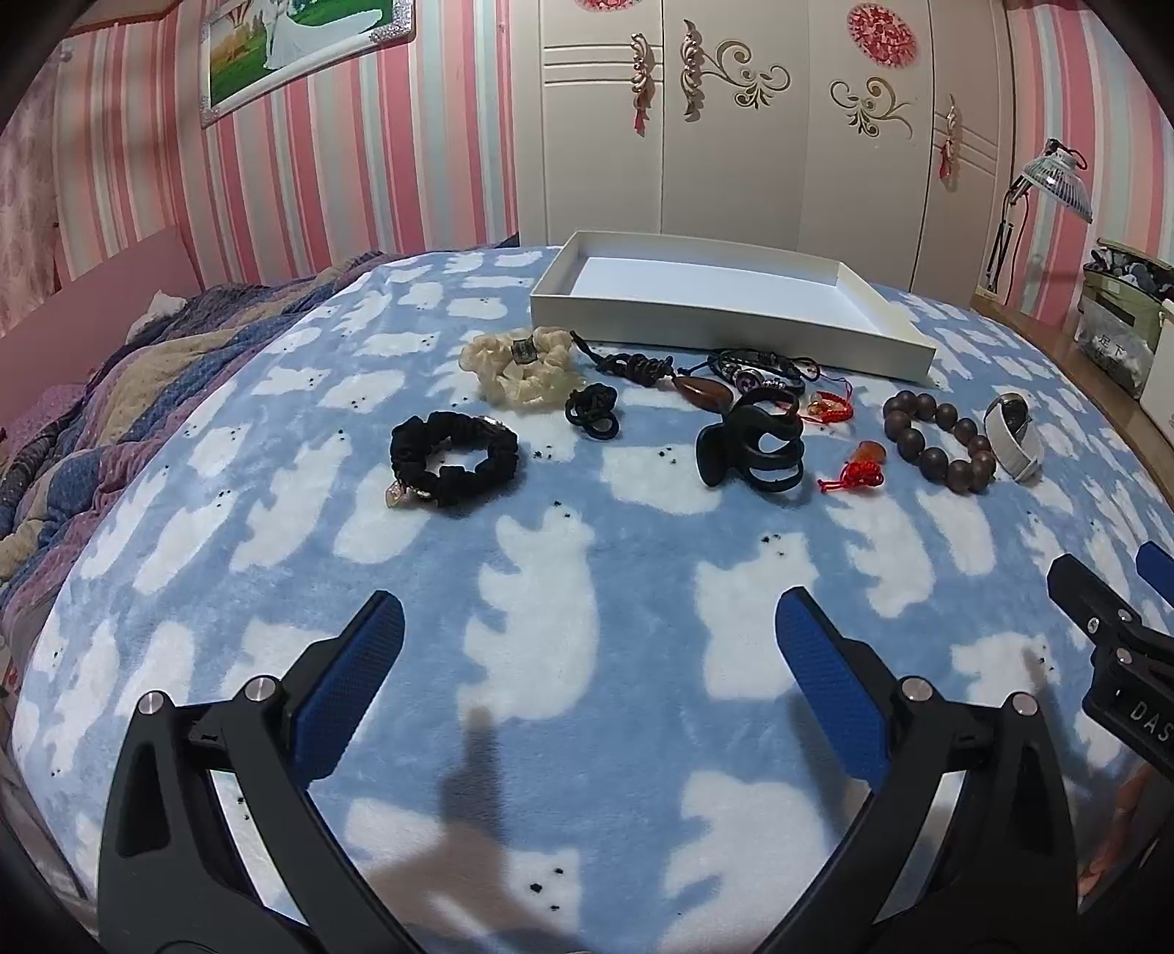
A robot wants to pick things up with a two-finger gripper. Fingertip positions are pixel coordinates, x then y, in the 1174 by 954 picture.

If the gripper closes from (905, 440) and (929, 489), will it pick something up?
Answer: No

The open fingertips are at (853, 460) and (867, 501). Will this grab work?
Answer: Yes

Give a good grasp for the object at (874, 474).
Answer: [[834, 446], [880, 520]]

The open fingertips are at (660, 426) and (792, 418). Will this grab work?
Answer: No

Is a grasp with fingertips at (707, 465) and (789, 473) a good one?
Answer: No

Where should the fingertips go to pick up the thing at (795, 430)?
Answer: [[666, 462], [817, 463]]

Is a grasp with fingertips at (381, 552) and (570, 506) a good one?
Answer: No

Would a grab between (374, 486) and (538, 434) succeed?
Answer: Yes

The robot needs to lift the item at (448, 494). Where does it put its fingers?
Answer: [[376, 481], [539, 440]]

